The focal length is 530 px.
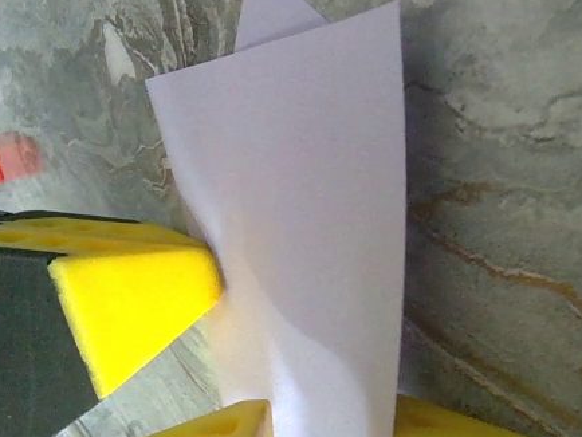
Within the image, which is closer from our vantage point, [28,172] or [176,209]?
[176,209]

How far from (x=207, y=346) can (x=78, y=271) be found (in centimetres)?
6.3

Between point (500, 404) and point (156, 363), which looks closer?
point (500, 404)

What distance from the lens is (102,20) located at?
0.156 m

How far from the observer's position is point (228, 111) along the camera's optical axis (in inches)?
4.30

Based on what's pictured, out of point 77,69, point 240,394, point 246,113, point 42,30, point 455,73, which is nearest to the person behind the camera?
point 455,73

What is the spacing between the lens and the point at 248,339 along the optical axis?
0.136 metres

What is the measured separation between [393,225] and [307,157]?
0.021 metres

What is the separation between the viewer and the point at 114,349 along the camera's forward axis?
12.4 cm

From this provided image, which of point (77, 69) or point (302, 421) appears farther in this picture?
point (77, 69)

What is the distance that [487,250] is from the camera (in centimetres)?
7.0

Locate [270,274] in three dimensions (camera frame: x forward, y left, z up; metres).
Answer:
(0.116, 0.004, -0.012)

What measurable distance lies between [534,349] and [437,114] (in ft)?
0.112

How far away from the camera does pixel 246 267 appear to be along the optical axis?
125 millimetres

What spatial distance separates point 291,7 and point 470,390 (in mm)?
68

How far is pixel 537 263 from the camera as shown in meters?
0.064

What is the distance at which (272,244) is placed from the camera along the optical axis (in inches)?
4.37

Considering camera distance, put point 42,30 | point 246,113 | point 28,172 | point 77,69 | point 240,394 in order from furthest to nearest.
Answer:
point 28,172
point 42,30
point 77,69
point 240,394
point 246,113

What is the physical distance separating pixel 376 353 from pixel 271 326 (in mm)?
37

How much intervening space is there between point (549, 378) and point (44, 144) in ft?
0.882

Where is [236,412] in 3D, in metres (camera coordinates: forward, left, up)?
(0.084, 0.009, -0.031)

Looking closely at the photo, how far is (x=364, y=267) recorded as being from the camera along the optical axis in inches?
3.48

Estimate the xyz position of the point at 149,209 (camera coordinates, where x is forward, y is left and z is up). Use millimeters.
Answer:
(175, 46, 3)
